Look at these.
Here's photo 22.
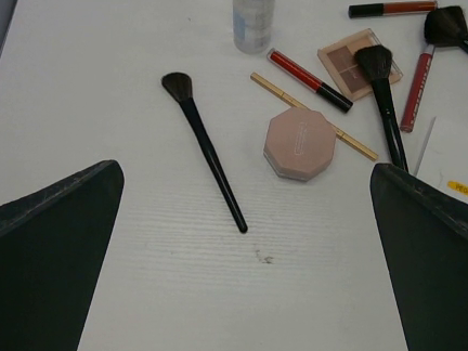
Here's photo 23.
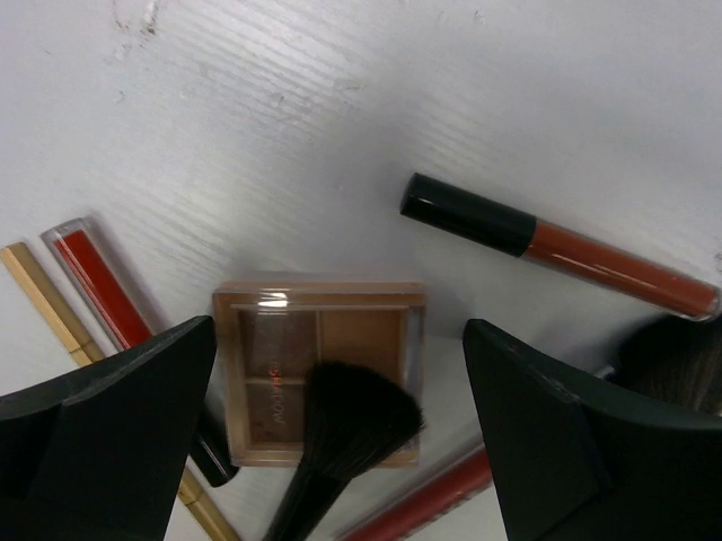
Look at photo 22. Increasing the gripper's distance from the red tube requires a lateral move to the left.
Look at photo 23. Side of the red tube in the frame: left.
